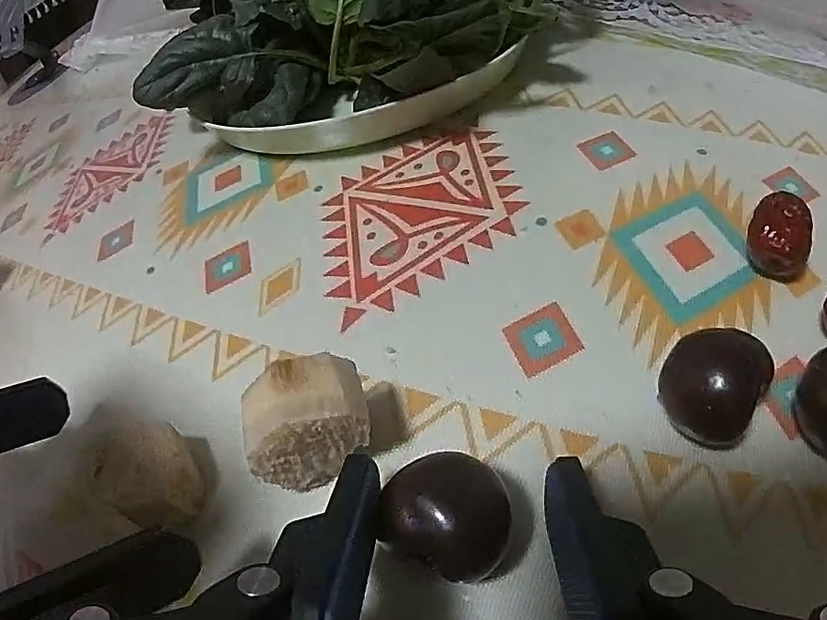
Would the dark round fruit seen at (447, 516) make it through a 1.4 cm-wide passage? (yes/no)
no
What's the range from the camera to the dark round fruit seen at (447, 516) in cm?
10.7
